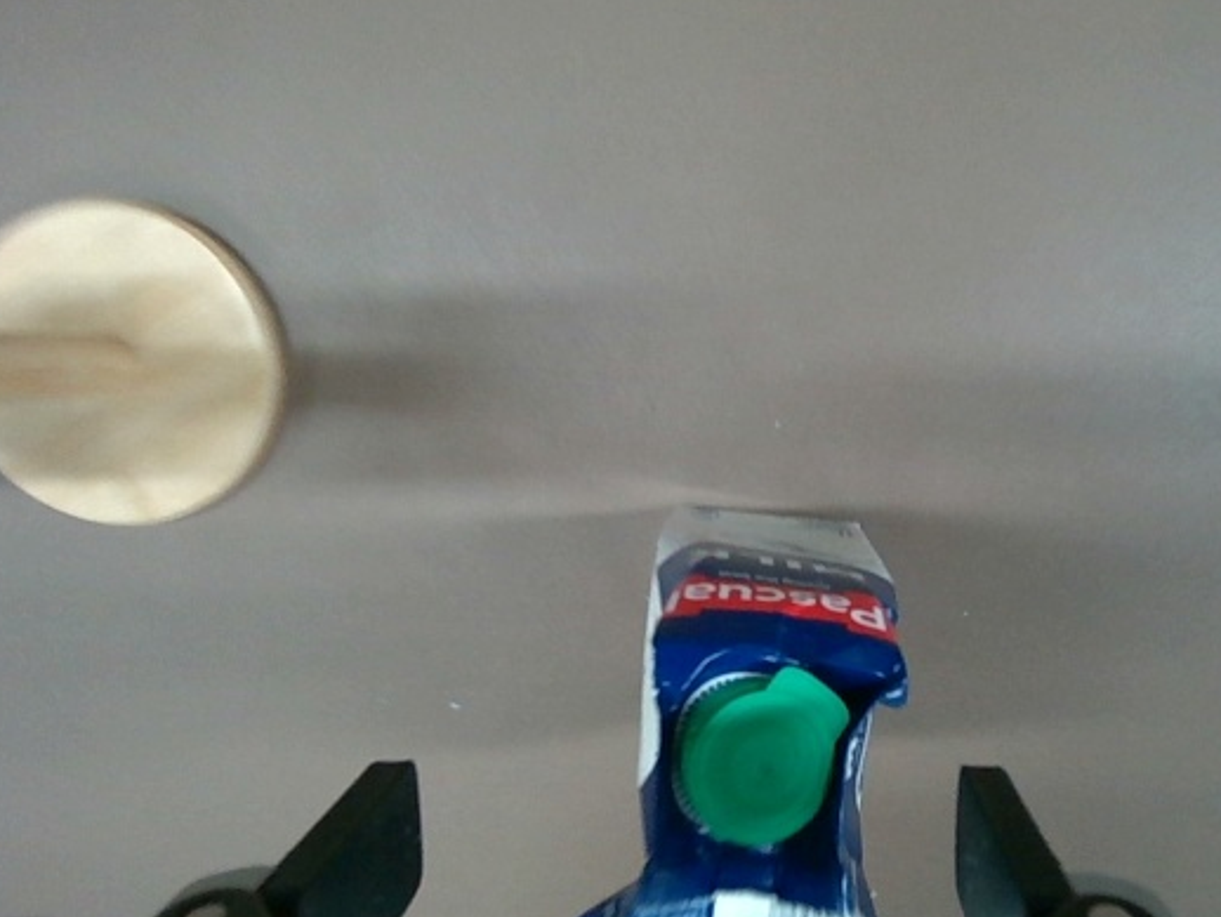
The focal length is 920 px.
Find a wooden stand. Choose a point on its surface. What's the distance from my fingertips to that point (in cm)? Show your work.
Where the fingertips would meet: at (687, 819), depth ≈ 16.4 cm
Wooden stand: at (133, 335), depth ≈ 34.8 cm
Ahead = object depth - fingertip depth = 34.8 - 16.4 = 18.4 cm
Right of the fingertips ≈ -22.5 cm
Down from the fingertips ≈ -11.6 cm
Straight-line distance = √(ahead² + right² + down²) = √(18.4² + (-22.5)² + (-11.6)²) = 31.3 cm
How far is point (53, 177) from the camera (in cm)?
35.0
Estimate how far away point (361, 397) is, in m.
0.36
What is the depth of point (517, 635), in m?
0.38
